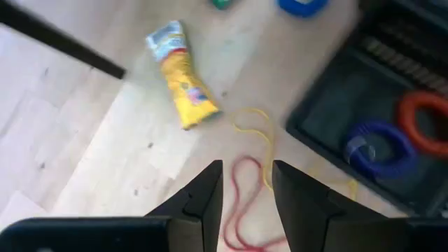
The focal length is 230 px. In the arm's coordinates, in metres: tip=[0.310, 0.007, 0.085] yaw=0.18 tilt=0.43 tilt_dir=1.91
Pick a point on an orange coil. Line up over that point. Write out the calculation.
Orange coil: pixel (425, 119)
Going straight down, the gripper lands at: (244, 157)
Gap right in the image ≈ 0.148 m
Gap up in the image ≈ 0.032 m
Image right, in the arm's axes = (cos(yaw), sin(yaw)) = (cos(0.18), sin(0.18)) = (0.984, 0.179)
Image up, in the arm's axes = (-sin(yaw), cos(yaw)) = (-0.179, 0.984)
Move = gap right × image right + gap up × image up = 0.148 × (0.984, 0.179) + 0.032 × (-0.179, 0.984) = (0.140, 0.058) m
New position = tip + move = (0.310, 0.007) + (0.140, 0.058) = (0.450, 0.065) m
Length of the move = √(0.140² + 0.058²) = 0.152 m
Lined up to begin with (within 0.02 m)? 0.152 ≥ 0.02, so no
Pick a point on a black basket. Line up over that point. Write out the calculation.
Black basket: pixel (328, 98)
Going straight down, the gripper lands at: (244, 157)
Gap right in the image ≈ 0.073 m
Gap up in the image ≈ 0.051 m
Image right, in the arm's axes = (cos(yaw), sin(yaw)) = (cos(0.18), sin(0.18)) = (0.984, 0.179)
Image up, in the arm's axes = (-sin(yaw), cos(yaw)) = (-0.179, 0.984)
Move = gap right × image right + gap up × image up = 0.073 × (0.984, 0.179) + 0.051 × (-0.179, 0.984) = (0.063, 0.063) m
New position = tip + move = (0.310, 0.007) + (0.063, 0.063) = (0.373, 0.070) m
Length of the move = √(0.063² + 0.063²) = 0.089 m
Lined up to begin with (within 0.02 m)? 0.089 ≥ 0.02, so no
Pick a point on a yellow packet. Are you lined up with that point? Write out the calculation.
Yellow packet: pixel (183, 78)
Going straight down, the gripper lands at: (244, 157)
Gap right in the image ≈ -0.049 m
Gap up in the image ≈ 0.064 m
Image right, in the arm's axes = (cos(yaw), sin(yaw)) = (cos(0.18), sin(0.18)) = (0.984, 0.179)
Image up, in the arm's axes = (-sin(yaw), cos(yaw)) = (-0.179, 0.984)
Move = gap right × image right + gap up × image up = -0.049 × (0.984, 0.179) + 0.064 × (-0.179, 0.984) = (-0.060, 0.054) m
New position = tip + move = (0.310, 0.007) + (-0.060, 0.054) = (0.250, 0.061) m
Length of the move = √((-0.060)² + 0.054²) = 0.081 m
Lined up (within 0.02 m)? 0.081 ≥ 0.02, so no
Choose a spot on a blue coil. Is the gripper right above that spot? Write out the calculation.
Blue coil: pixel (377, 148)
Going straight down, the gripper lands at: (244, 157)
Gap right in the image ≈ 0.112 m
Gap up in the image ≈ 0.008 m
Image right, in the arm's axes = (cos(yaw), sin(yaw)) = (cos(0.18), sin(0.18)) = (0.984, 0.179)
Image up, in the arm's axes = (-sin(yaw), cos(yaw)) = (-0.179, 0.984)
Move = gap right × image right + gap up × image up = 0.112 × (0.984, 0.179) + 0.008 × (-0.179, 0.984) = (0.109, 0.028) m
New position = tip + move = (0.310, 0.007) + (0.109, 0.028) = (0.419, 0.035) m
Length of the move = √(0.109² + 0.028²) = 0.113 m
Lined up (within 0.02 m)? 0.113 ≥ 0.02, so no
